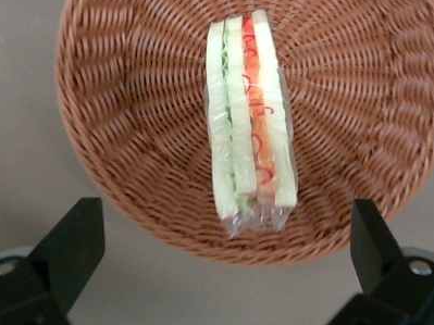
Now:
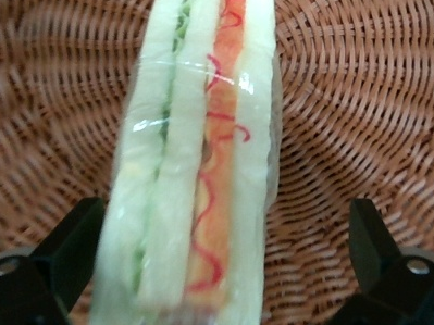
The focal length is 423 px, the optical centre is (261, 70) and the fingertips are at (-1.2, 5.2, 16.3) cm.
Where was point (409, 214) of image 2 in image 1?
[387, 148]
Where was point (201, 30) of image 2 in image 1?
[236, 62]
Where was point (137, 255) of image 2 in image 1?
[231, 175]
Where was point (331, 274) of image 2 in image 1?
[347, 195]
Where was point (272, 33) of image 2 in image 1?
[275, 55]
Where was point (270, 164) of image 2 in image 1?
[287, 121]
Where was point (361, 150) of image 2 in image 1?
[348, 114]
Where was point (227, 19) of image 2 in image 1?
[248, 53]
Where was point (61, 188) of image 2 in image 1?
[169, 177]
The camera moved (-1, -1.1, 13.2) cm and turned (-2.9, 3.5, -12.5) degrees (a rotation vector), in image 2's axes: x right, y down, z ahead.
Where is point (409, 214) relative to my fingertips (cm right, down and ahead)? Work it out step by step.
Same point in image 1: (387, 148)
Lens distortion: small
With the camera's turn undone = (387, 148) rotated by (2.9, -3.5, 12.5) degrees = (342, 147)
Parallax in x = 342 - 409 = -67 px
Pixels from centre = 342 - 261 = 81 px
Depth = (focal length × move right - pixels from centre × move ahead) / parallax = (423 × (-1) - 81 × 13.2) / (-67) = (-423 - 1069.2) / (-67) = -1492.2 / (-67) = 22.3 cm
Right of the camera = (x - centre x) × depth / focal length = (409 - 261) × 22.3 / 423 = 7.8 cm
Down from the camera = (y - centre y) × depth / focal length = (214 - 70) × 22.3 / 423 = 7.6 cm
From the fingertips = (right, down, depth) - fingertips = (7.8, 7.6, 22.3) - (-1.2, 5.2, 16.3) = (9.0, 2.4, 6.0) cm
Between the fingers? no
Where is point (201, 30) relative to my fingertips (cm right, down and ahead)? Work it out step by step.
Same point in image 1: (236, 62)
Lens distortion: small, but there's too little parallax to triangulate reliably
Depth ≈ 15.5 cm
Right of the camera = (x - centre x) × depth / focal length = (201 - 261) × 15.5 / 423 = -2.2 cm
Down from the camera = (y - centre y) × depth / focal length = (30 - 70) × 15.5 / 423 = -1.5 cm
From the fingertips = (right, down, depth) - fingertips = (-2.2, -1.5, 15.5) - (-1.2, 5.2, 16.3) = (-1.0, -6.7, -0.8) cm
Between the fingers? no
